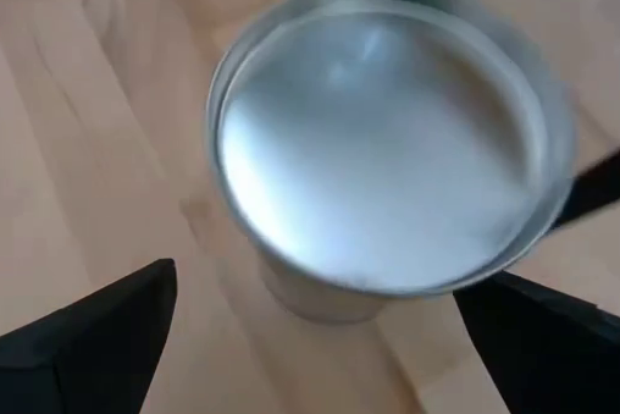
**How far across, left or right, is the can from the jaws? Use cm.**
1.1 cm right.

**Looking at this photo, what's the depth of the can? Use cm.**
About 7.9 cm.

